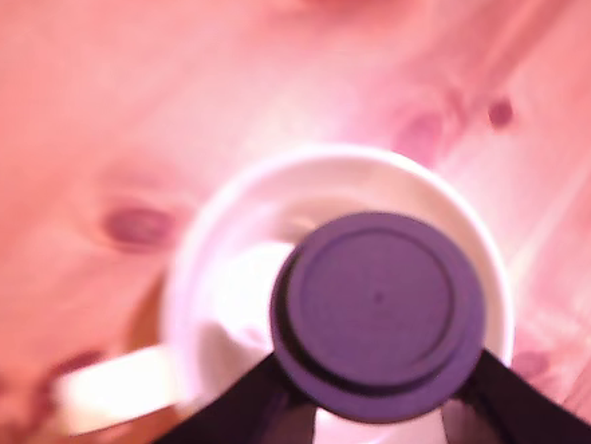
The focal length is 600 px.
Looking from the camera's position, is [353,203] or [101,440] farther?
[101,440]

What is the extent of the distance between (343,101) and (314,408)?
0.482 ft

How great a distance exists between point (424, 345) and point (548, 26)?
0.709ft

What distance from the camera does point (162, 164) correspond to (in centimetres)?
22.3

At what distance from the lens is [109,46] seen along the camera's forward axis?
0.750 feet

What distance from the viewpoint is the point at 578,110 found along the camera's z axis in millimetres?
248

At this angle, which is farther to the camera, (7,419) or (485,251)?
(7,419)

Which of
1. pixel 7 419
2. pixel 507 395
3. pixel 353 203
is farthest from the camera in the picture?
pixel 7 419

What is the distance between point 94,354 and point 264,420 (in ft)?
0.446

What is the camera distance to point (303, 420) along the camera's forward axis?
0.109 meters

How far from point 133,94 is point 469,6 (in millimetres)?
143

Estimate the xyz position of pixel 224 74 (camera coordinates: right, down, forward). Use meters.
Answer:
(-0.027, -0.056, 0.232)

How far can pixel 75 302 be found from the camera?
0.693ft

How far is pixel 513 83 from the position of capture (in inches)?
9.72

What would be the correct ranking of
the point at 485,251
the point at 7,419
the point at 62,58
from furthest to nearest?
the point at 62,58 → the point at 7,419 → the point at 485,251

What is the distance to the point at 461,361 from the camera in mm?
90

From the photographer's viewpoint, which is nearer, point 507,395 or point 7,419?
point 507,395

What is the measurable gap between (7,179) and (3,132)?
1.7 centimetres

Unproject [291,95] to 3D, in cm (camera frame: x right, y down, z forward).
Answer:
(-0.2, -4.9, 23.4)

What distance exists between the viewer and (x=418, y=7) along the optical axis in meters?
0.248

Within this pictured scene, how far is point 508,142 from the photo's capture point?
242 mm

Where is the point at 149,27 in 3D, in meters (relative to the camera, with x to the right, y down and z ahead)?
(-0.054, -0.073, 0.232)

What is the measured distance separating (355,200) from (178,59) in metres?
0.106
